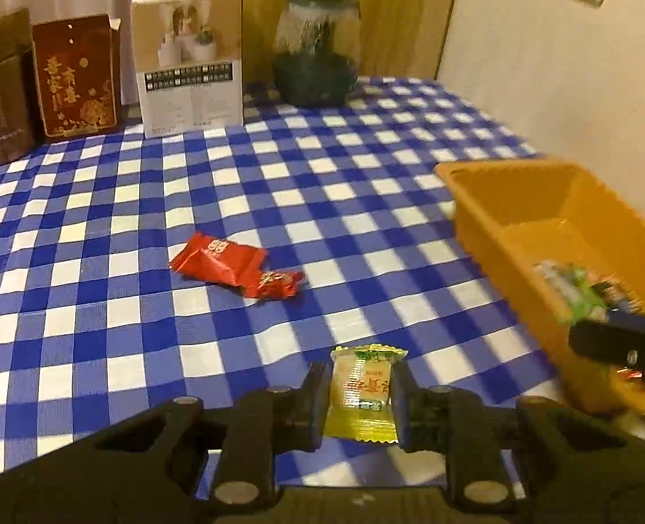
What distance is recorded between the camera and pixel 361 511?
0.186 feet

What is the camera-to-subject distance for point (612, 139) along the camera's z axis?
44.6 cm

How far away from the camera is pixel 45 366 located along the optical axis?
0.254 m

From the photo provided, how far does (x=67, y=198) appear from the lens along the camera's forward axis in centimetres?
39.8

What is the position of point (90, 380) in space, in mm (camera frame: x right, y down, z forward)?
(-160, 80, 253)

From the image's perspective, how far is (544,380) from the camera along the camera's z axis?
0.277 m

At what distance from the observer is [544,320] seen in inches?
10.99

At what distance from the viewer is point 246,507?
0.192 feet

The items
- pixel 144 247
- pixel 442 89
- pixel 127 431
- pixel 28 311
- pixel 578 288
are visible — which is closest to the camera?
pixel 127 431

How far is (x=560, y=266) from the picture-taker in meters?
0.342

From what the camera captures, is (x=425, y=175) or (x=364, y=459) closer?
(x=364, y=459)

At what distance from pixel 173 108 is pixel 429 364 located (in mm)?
425

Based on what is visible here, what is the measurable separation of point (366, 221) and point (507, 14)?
46.4cm

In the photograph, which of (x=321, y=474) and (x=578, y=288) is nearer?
(x=321, y=474)

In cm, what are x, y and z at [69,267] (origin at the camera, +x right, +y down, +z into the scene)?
(-22.3, 0.4, 32.7)

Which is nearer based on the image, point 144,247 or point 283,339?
point 283,339

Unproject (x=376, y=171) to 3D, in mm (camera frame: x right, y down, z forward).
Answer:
(61, -103, 477)

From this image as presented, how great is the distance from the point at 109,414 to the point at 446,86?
2.508ft

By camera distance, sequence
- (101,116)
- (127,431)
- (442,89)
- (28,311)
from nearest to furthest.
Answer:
(127,431), (28,311), (101,116), (442,89)

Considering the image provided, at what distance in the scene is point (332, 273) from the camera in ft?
1.145

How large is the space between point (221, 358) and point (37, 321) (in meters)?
0.159

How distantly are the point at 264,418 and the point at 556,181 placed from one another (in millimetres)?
440

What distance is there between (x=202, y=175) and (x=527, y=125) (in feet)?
1.587
